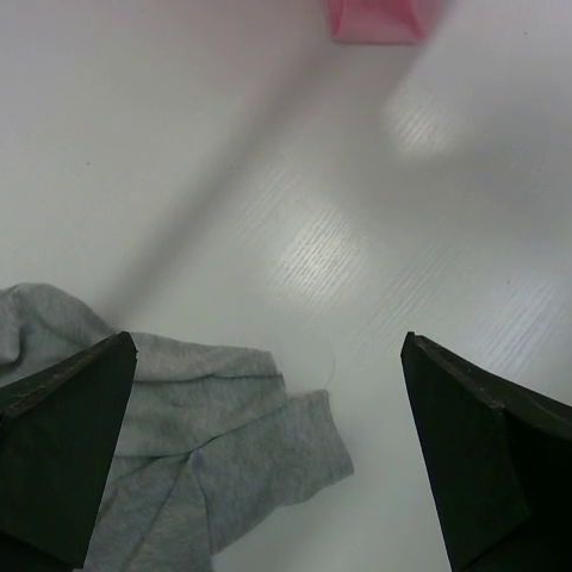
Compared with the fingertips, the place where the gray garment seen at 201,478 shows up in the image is lower.
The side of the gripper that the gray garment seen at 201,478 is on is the left.
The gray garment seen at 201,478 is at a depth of 34.0 cm.
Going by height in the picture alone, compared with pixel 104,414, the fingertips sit higher.
